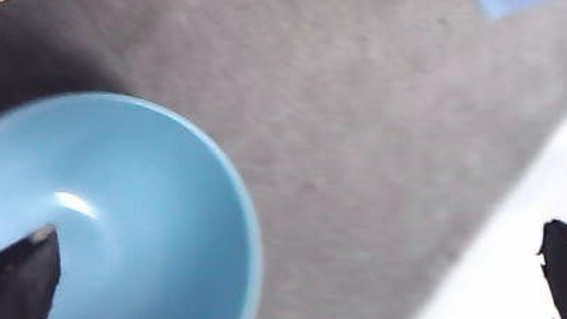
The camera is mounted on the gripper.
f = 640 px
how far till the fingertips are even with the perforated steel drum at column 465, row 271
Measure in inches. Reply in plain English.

I can't find the perforated steel drum in this picture.

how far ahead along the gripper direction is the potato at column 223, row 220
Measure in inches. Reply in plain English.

This image doesn't seem to have a potato in it.

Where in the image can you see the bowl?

column 109, row 232

